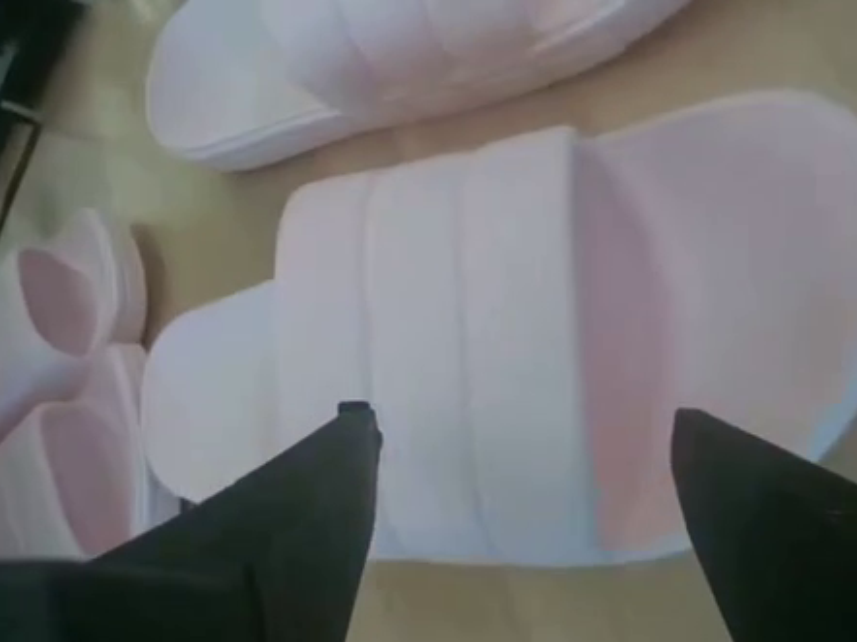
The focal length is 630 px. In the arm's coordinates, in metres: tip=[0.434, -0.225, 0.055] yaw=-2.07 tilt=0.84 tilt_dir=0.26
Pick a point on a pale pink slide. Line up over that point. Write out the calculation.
Pale pink slide: pixel (57, 301)
Where the gripper would land: (569, 455)
Gap right in the picture ≈ -0.287 m
Gap up in the picture ≈ 0.082 m
Picture right, in the arm's axes = (cos(yaw), sin(yaw)) = (cos(-2.07), sin(-2.07)) = (-0.479, -0.878)
Picture up, in the arm's axes = (-sin(yaw), cos(yaw)) = (0.878, -0.479)
Move = gap right × picture right + gap up × picture up = -0.287 × (-0.479, -0.878) + 0.082 × (0.878, -0.479) = (0.209, 0.213) m
Goal = tip + move = (0.434, -0.225) + (0.209, 0.213) = (0.643, -0.012) m
Length of the move = √(0.209² + 0.213²) = 0.298 m
Lined up to begin with (within 0.02 m)? 0.298 ≥ 0.02, so no
